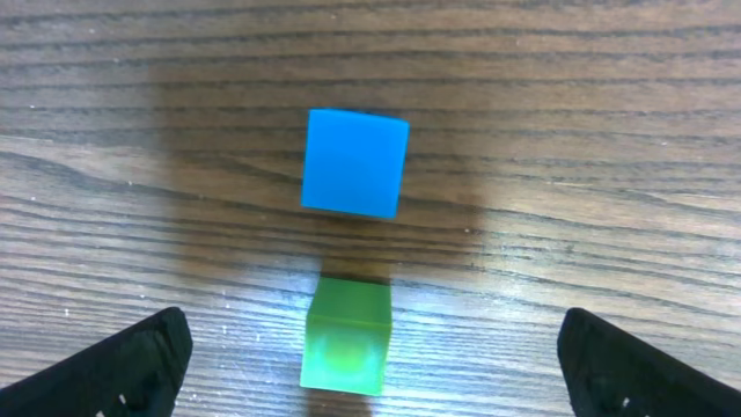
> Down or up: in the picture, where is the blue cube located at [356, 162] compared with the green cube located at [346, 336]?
up
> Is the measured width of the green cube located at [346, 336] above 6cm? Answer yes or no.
no
